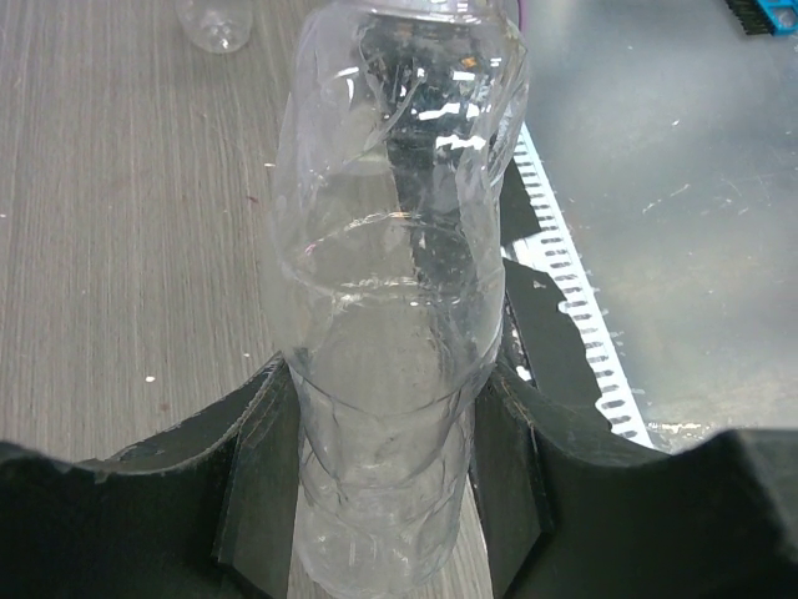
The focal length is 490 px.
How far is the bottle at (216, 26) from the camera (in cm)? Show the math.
Real span ≈ 6.0 cm
Opposite edges: (182, 26), (251, 26)
Span in pixels = 251 − 182 = 69 px
Depth = focal length × real span ÷ span in pixels = 490 × 6.0 ÷ 69 = 42.6 cm
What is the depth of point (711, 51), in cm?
49.5
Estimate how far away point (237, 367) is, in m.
0.323
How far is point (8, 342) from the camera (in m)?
0.315
